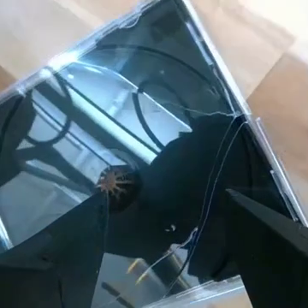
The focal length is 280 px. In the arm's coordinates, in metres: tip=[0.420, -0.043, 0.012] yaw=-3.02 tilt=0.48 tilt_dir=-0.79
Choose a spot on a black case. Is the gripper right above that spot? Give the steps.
Black case: pixel (101, 154)
Where the gripper would land: (174, 195)
Offset right in the picture ~ -0.036 m
Offset up in the picture ~ 0.019 m
Picture right, in the arm's axes = (cos(yaw), sin(yaw)) = (cos(-3.02), sin(-3.02)) = (-0.993, -0.121)
Picture up, in the arm's axes = (-sin(yaw), cos(yaw)) = (0.121, -0.993)
Move = offset right * picture right + offset up * picture up = -0.036 * (-0.993, -0.121) + 0.019 * (0.121, -0.993) = (0.038, -0.015) m
Goal = tip + move = (0.420, -0.043) + (0.038, -0.015) = (0.458, -0.058) m
Distance to move = sqrt(0.038**2 + (-0.015)**2) = 0.041 m
Lined up (within 0.02 m)? 0.041 >= 0.02, so no
